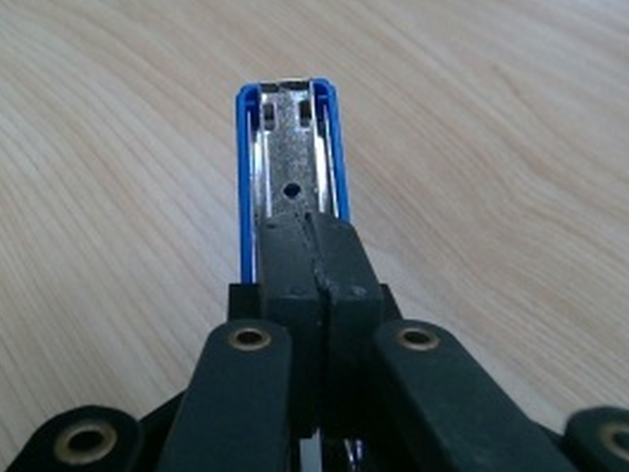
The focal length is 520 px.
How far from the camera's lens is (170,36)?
229mm

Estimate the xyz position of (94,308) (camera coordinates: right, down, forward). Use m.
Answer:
(-0.069, 0.023, 0.156)

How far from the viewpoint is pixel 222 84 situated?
211 millimetres

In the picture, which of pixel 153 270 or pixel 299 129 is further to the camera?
pixel 153 270

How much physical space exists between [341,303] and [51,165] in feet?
0.517

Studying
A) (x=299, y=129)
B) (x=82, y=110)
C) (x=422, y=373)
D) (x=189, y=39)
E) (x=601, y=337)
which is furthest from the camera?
(x=189, y=39)

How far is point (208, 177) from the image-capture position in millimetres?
185

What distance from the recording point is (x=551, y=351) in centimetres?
15.2

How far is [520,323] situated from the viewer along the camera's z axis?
0.156 m

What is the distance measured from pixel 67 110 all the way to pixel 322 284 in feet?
0.563

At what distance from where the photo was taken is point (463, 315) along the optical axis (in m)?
0.157

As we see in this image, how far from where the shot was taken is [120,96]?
20.8 cm

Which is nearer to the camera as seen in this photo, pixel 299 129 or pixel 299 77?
pixel 299 129

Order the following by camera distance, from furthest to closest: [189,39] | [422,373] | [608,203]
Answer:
[189,39], [608,203], [422,373]

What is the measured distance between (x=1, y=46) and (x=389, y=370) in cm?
24.7

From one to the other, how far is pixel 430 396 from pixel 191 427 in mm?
26

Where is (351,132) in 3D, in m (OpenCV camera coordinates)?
(0.013, -0.039, 0.197)

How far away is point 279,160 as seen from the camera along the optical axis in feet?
0.392

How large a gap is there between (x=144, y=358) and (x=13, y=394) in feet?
0.127

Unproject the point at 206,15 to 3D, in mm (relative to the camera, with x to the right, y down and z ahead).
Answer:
(-51, -103, 236)

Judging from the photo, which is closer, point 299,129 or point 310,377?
point 310,377

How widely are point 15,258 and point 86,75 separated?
92mm

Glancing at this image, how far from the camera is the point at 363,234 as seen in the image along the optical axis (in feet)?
0.564
